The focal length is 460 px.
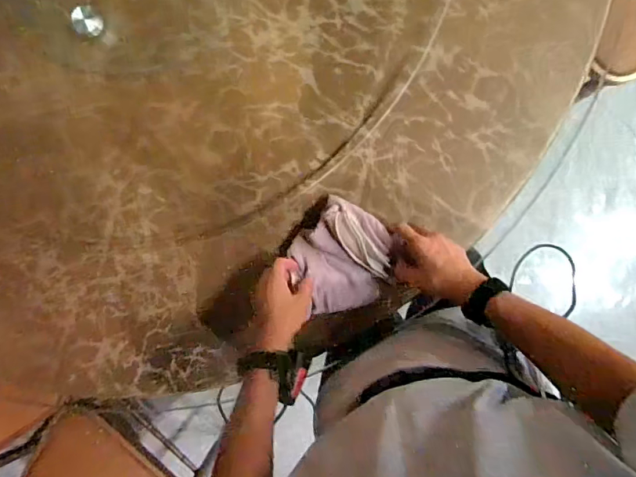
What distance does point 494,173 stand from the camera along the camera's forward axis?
68.9 centimetres

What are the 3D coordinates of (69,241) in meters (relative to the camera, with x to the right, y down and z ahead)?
(-0.395, 0.005, 0.714)

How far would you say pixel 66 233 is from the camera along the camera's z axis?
2.341 ft

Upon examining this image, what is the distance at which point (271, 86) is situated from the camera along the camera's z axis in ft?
2.268

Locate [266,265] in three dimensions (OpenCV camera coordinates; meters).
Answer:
(-0.082, 0.042, 0.716)

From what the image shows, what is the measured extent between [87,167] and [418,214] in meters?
0.522

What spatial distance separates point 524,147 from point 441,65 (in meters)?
0.173

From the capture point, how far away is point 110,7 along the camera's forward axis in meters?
0.716

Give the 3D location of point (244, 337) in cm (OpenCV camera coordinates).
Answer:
(-11.7, 15.6, 72.1)

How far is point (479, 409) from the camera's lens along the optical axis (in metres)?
0.423

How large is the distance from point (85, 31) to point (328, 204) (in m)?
0.462

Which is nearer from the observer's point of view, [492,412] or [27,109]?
[492,412]

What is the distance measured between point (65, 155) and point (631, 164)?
5.969ft

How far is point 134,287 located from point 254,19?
454 mm

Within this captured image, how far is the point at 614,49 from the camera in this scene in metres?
1.214

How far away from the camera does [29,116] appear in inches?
28.40

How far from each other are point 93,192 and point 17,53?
26.0 centimetres

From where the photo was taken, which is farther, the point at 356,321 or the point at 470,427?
the point at 356,321

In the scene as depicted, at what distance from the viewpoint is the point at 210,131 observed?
70.3cm

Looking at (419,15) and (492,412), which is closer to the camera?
(492,412)

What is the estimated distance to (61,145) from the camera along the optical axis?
2.348 feet
